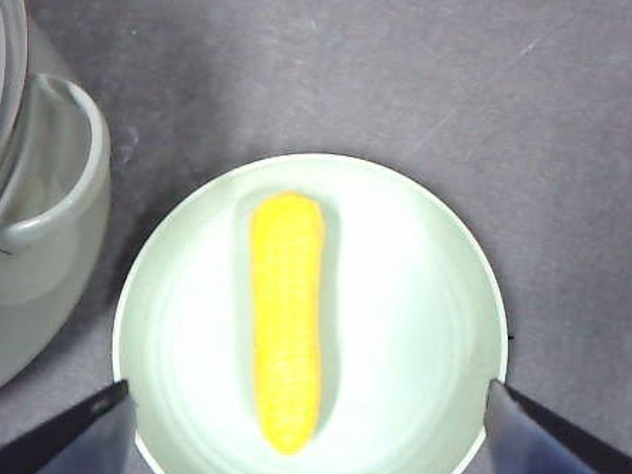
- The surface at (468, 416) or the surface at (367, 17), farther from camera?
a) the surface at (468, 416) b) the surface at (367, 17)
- b
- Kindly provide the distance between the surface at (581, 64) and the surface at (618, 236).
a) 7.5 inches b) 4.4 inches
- b
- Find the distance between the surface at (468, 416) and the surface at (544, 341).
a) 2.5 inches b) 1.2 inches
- a
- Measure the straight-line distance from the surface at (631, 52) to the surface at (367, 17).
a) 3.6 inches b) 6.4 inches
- b
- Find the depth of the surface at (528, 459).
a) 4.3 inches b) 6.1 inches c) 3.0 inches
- a
